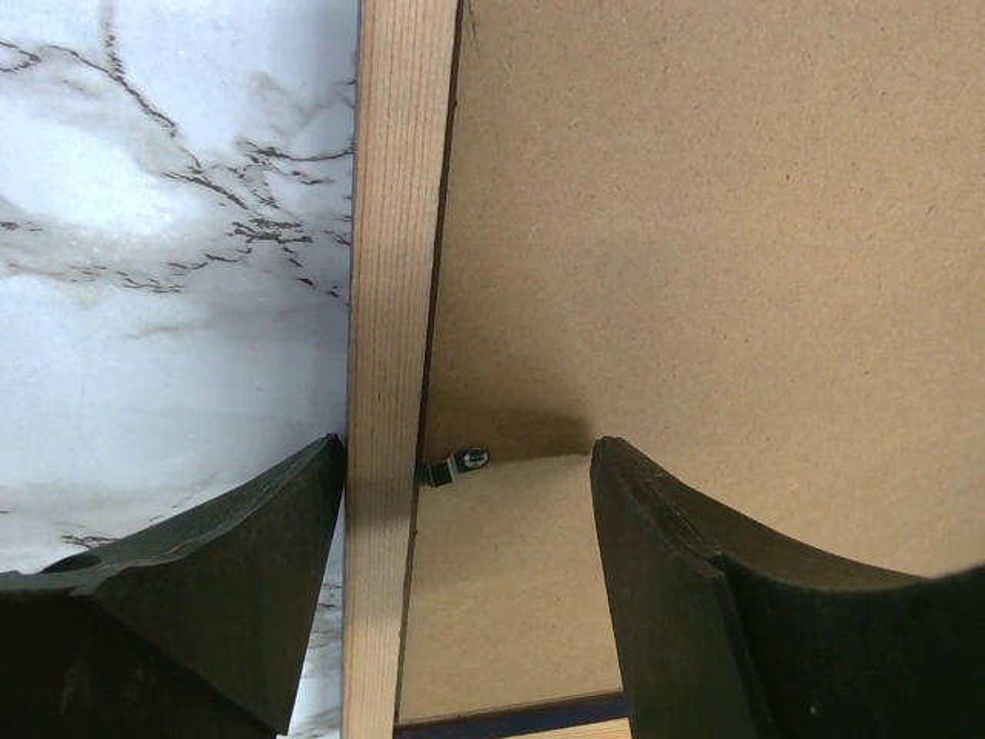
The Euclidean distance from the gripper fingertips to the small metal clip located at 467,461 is 5 mm.
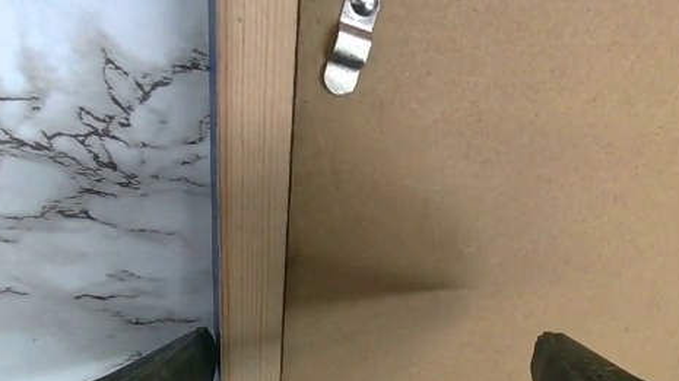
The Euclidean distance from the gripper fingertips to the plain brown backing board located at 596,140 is 87 mm.
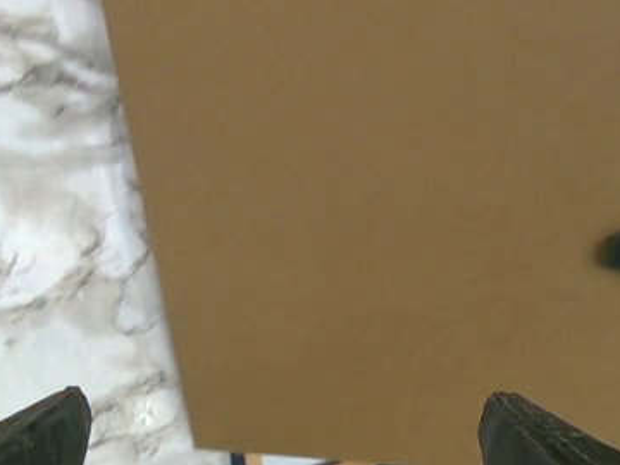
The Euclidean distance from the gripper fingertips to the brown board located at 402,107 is 223 mm.
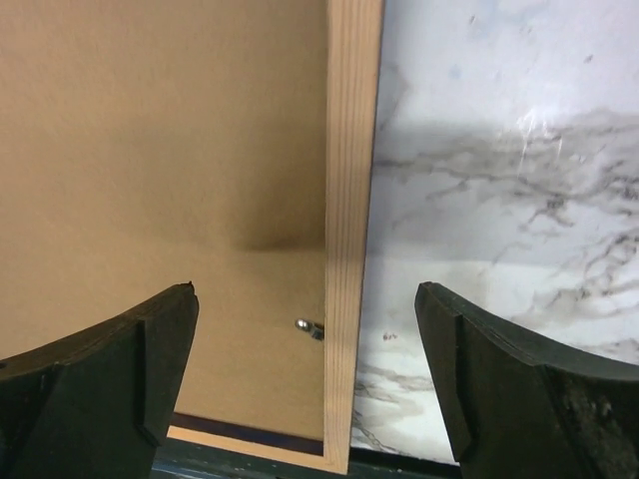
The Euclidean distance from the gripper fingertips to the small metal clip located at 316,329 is 52 mm.
